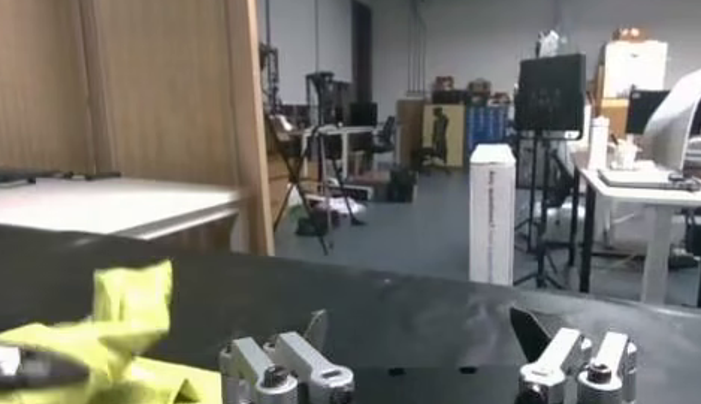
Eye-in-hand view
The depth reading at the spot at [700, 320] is 50 centimeters.
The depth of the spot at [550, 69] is 206 centimeters.
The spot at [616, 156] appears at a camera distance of 165 centimeters.
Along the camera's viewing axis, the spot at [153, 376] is 38 centimeters out.
